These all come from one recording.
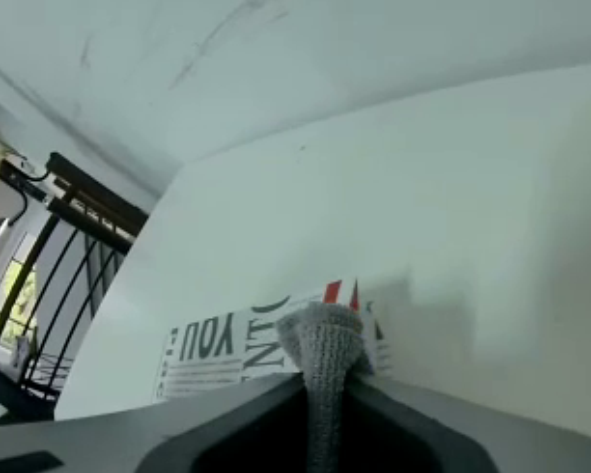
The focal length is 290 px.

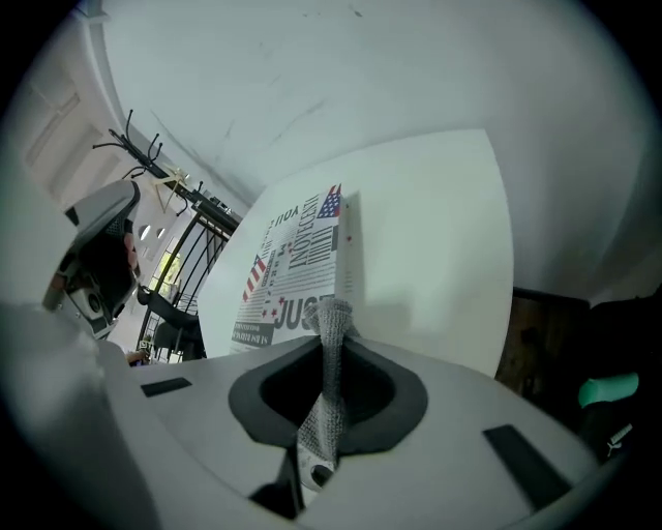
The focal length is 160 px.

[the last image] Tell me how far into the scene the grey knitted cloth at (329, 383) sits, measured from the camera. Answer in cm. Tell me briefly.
8.9 centimeters, roughly.
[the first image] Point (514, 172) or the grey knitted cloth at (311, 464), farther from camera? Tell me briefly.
Point (514, 172).
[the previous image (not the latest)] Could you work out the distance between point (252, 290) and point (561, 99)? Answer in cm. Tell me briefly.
They're about 26.2 centimeters apart.
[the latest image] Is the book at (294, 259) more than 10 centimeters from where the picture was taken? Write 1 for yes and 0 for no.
1
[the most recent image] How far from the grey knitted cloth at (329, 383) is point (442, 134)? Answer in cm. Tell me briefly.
I'd say 39.9 centimeters.
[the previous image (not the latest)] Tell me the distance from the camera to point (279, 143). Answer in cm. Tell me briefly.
35.1 centimeters, roughly.
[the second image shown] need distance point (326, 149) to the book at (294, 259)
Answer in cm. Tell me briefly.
Close to 35.7 centimeters.
